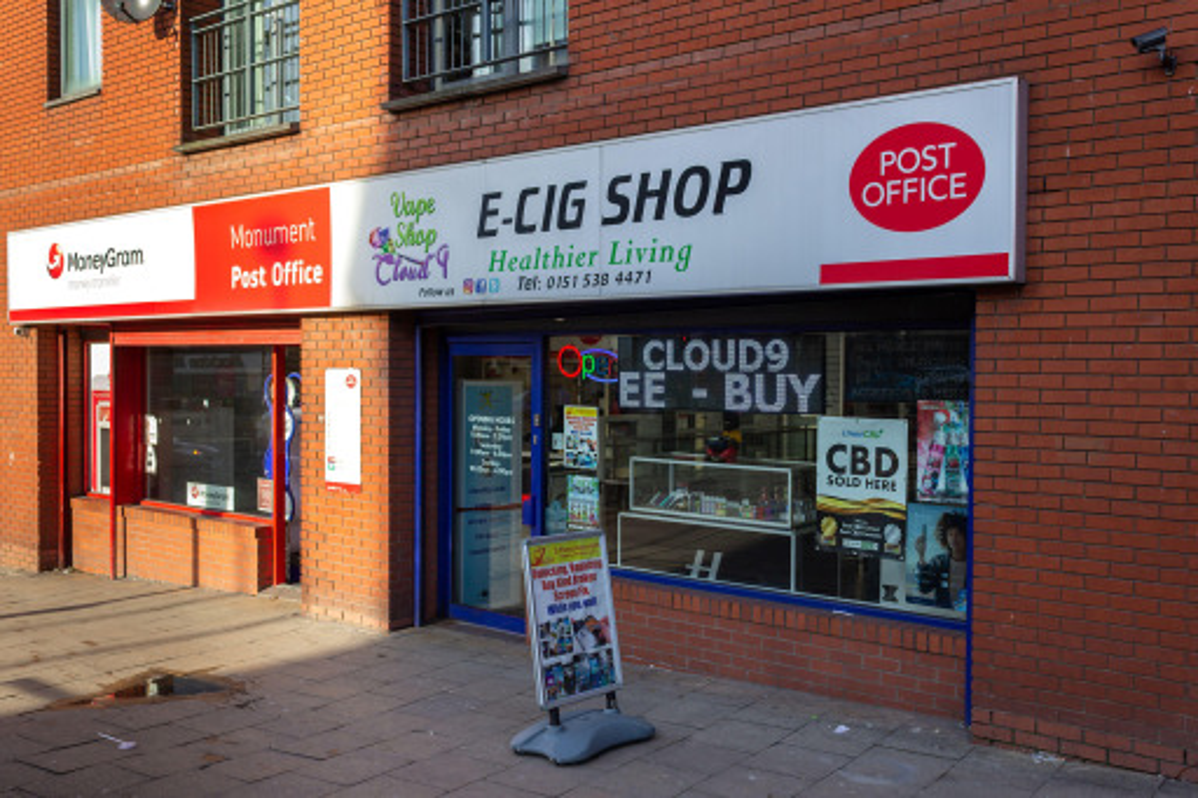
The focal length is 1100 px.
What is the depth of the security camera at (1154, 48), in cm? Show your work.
Edges: (1154, 29), (1168, 75)
Actual span ≈ 22.7 cm
Span in pixels = √((1168 − 1154)² + (75 − 29)²) = 48 px
Depth = focal length × actual span ÷ span in pixels = 1100 × 22.7 ÷ 48 = 520.2 cm
